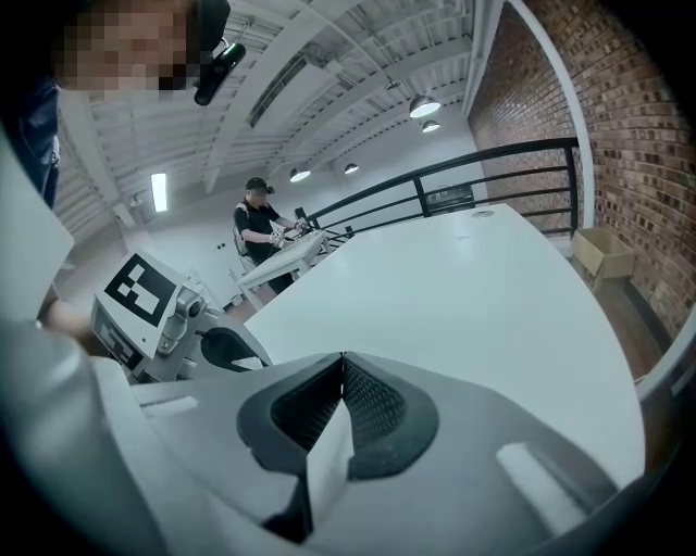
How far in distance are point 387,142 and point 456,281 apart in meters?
6.235

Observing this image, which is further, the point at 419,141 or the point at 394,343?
the point at 419,141

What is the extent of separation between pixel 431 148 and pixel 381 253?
19.322 feet

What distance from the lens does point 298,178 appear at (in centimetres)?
336.8

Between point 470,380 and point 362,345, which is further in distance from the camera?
point 362,345

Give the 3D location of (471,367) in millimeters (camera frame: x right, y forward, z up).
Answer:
(101, 105, -80)

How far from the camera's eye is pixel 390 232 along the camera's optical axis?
554 mm

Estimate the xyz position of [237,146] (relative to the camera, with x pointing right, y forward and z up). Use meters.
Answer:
(-2.071, 2.269, 2.341)

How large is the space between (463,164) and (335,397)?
1596mm

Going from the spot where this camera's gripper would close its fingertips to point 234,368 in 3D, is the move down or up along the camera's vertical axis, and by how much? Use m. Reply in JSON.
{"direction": "down", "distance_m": 0.044}

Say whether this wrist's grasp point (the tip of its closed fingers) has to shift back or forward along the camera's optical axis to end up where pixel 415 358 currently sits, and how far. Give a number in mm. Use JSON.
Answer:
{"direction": "forward", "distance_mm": 32}

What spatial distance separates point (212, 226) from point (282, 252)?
3092 millimetres

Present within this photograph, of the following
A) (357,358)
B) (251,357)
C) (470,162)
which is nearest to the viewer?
(357,358)

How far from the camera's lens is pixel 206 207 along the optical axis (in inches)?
110.86

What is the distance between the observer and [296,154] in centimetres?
392.8

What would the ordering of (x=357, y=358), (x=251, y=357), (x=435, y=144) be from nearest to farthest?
(x=357, y=358)
(x=251, y=357)
(x=435, y=144)

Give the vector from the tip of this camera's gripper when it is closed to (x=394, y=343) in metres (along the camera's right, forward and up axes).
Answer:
(0.057, 0.060, -0.026)

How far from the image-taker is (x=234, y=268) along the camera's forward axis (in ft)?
11.120

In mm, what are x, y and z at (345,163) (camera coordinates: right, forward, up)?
(-122, 5502, 4033)

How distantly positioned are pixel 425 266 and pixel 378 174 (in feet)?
20.094

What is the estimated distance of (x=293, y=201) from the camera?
14.910 feet

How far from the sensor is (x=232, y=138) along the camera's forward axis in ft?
5.469

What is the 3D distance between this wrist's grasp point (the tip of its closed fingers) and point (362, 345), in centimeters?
8.7

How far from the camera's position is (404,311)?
20.5 centimetres

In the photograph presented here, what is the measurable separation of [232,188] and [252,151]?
1.057 meters

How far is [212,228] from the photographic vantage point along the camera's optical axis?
2.981 meters

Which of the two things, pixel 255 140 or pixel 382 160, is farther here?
pixel 382 160
